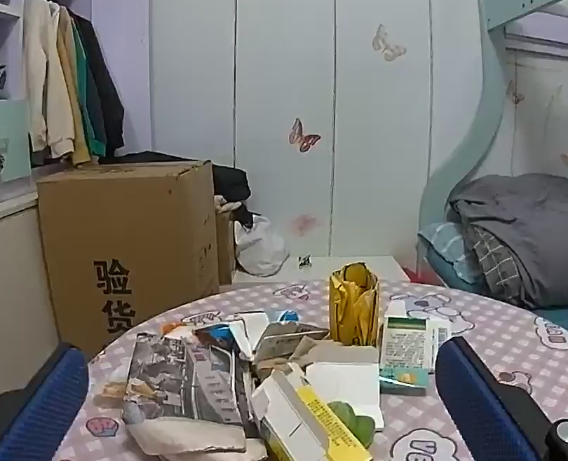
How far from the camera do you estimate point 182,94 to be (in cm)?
165.9

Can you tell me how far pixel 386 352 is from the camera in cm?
40.9

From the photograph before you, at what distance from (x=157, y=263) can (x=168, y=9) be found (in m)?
1.118

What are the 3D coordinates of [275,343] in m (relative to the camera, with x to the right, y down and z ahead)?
(-0.007, 0.103, 0.386)

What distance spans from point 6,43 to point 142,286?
884 mm

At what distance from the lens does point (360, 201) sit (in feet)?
5.731

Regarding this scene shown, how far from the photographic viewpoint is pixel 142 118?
1630mm

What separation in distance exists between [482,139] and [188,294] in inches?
51.78

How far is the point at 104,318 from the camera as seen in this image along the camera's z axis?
112.8cm

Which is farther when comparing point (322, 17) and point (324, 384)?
point (322, 17)

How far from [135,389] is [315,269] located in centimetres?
135.1

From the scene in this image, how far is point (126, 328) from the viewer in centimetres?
113.4

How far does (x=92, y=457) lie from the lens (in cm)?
27.8

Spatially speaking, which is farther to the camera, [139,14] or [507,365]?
[139,14]

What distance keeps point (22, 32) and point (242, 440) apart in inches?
53.54

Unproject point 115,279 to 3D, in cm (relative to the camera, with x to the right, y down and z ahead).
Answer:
(-45.0, 13.2, 109.5)

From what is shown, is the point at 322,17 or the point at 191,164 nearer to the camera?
the point at 191,164

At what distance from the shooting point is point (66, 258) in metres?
1.086

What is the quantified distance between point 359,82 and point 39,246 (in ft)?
4.262

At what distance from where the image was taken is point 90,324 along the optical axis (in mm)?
1136

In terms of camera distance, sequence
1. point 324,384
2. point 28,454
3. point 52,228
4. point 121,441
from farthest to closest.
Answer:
point 52,228 → point 324,384 → point 121,441 → point 28,454

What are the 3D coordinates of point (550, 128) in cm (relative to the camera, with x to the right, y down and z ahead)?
(118.2, -44.1, 161.6)

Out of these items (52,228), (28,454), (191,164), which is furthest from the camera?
(191,164)
